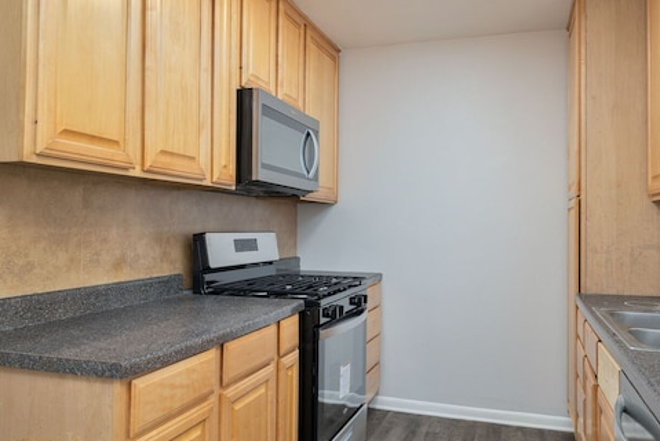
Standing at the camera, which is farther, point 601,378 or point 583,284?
point 583,284

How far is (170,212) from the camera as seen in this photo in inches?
90.0

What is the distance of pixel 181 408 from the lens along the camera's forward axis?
1.38 metres

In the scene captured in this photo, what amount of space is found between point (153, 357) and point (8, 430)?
0.40 metres

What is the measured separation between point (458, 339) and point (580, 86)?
5.49 ft

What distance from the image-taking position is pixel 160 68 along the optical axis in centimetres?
173

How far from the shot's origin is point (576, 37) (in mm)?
2492

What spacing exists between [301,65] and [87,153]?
167 cm

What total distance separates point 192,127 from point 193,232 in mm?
701

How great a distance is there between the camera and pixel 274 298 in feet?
7.11

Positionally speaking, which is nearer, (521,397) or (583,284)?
(583,284)

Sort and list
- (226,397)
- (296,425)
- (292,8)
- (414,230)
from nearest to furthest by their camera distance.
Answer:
(226,397)
(296,425)
(292,8)
(414,230)

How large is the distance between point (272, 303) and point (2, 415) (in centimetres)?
97

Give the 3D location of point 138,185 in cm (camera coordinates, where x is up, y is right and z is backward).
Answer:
(14, -79, -208)

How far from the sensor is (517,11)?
275 cm

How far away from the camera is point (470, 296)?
313 cm

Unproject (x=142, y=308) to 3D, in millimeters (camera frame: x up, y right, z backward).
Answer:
(-340, -723, -1934)

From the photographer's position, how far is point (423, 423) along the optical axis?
3.04m

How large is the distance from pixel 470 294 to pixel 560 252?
602 mm

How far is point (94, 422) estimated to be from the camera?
1.18 m

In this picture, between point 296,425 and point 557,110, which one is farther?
point 557,110

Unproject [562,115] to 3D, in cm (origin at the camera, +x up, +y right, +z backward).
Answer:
(65, 143, -296)

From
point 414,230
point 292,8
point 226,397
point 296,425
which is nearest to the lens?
point 226,397
